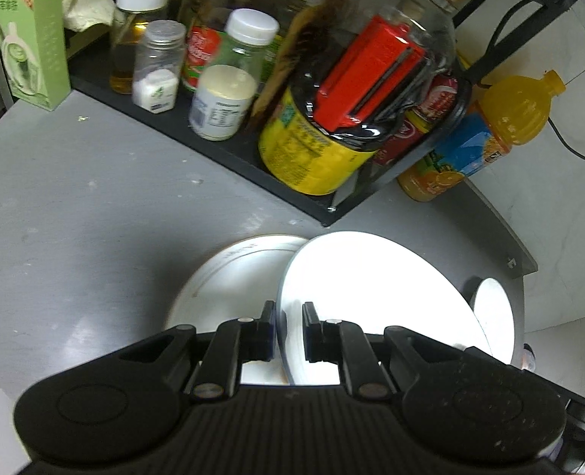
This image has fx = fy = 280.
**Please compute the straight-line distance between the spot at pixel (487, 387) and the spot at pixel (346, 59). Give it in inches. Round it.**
8

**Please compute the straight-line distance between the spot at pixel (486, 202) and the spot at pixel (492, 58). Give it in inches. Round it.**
15

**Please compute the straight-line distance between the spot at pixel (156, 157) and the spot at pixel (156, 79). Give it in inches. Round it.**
3

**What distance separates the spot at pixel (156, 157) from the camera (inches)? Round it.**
9

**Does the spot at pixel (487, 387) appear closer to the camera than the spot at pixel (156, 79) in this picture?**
yes

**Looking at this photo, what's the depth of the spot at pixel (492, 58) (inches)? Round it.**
5

